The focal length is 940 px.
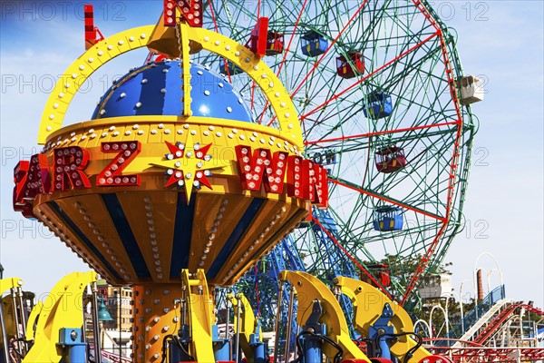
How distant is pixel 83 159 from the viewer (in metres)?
16.2

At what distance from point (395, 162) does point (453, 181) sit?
134 inches

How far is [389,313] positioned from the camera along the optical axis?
16.9 meters

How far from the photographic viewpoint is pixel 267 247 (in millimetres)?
18609

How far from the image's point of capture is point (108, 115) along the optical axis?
690 inches

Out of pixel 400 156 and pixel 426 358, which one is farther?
pixel 400 156

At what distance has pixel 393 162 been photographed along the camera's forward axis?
163 ft

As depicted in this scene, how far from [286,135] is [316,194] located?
1270 millimetres

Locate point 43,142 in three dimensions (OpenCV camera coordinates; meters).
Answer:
(-4.35, -0.74, 17.95)

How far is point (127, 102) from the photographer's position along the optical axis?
17.4 metres

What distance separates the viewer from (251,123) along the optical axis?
56.1 feet

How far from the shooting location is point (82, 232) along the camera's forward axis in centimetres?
1728

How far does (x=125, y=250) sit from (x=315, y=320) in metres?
3.90

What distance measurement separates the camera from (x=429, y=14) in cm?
4962

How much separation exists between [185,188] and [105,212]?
163 centimetres

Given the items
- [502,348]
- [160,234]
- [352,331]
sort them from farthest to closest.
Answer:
[352,331] > [502,348] > [160,234]

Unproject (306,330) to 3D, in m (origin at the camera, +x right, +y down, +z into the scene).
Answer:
(0.56, 2.44, 15.38)

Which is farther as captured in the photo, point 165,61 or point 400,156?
point 400,156

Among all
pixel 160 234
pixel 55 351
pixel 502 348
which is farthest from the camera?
pixel 502 348

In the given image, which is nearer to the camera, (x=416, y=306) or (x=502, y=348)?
(x=502, y=348)

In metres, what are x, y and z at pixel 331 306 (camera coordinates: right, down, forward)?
(0.98, 2.06, 15.57)

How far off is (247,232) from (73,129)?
3.67 metres

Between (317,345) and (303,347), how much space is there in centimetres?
25
